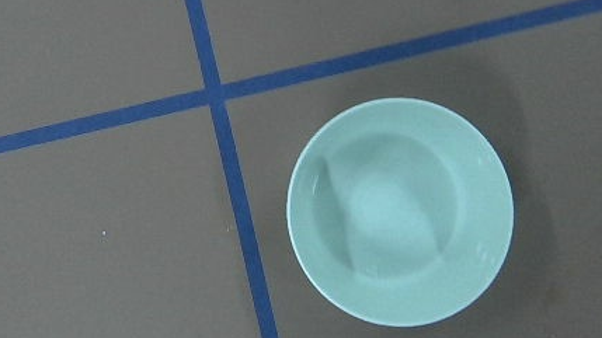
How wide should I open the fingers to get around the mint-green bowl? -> 0.125 m
